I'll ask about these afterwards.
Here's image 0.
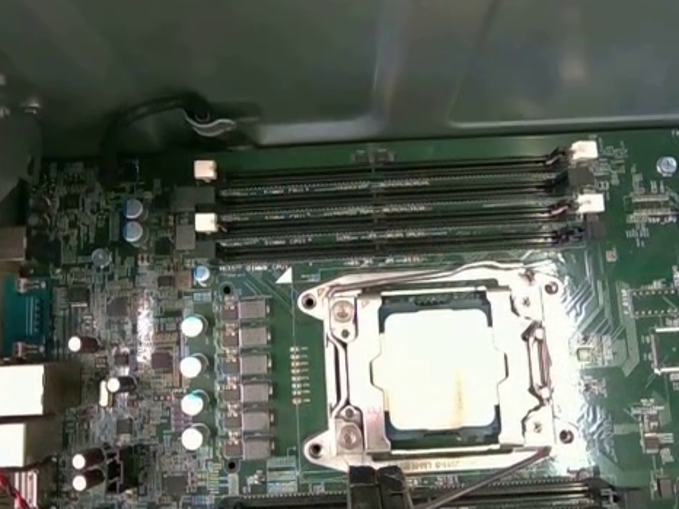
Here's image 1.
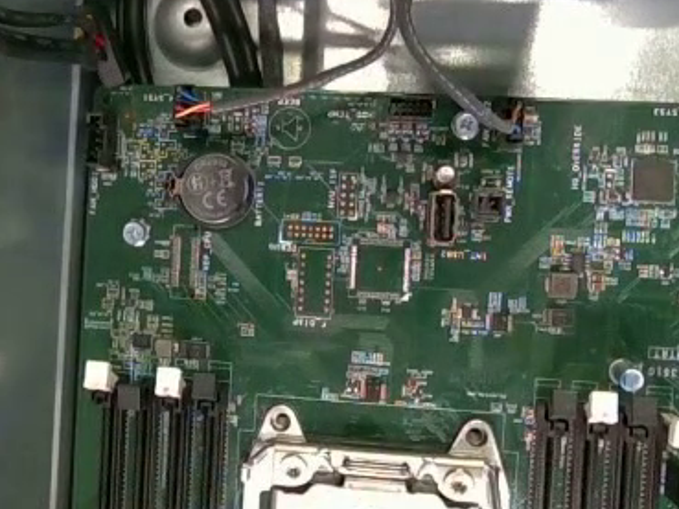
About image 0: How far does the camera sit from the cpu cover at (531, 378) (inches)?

8 in, roughly.

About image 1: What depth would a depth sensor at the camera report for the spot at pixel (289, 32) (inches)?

The depth is 9 in.

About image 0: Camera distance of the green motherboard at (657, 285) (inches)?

Approximately 9 in.

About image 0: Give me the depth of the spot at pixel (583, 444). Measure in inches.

Close to 9 in.

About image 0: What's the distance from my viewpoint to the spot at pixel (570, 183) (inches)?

I'd say 8 in.

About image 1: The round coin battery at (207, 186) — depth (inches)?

The round coin battery at (207, 186) sits about 8 in away.

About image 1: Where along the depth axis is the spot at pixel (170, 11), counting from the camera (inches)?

The depth is 9 in.

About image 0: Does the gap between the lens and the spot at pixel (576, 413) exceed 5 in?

yep

